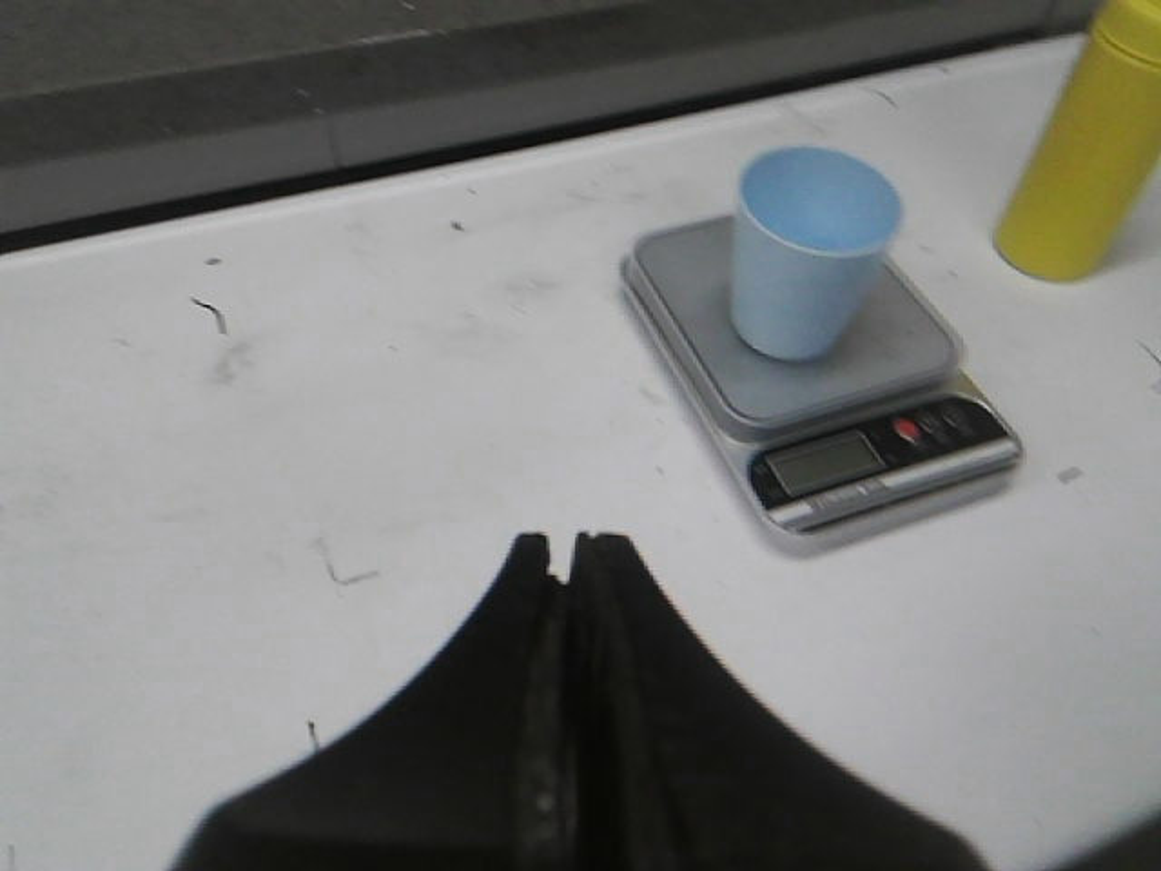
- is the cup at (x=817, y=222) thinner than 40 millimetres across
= No
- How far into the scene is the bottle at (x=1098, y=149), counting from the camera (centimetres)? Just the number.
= 49.3
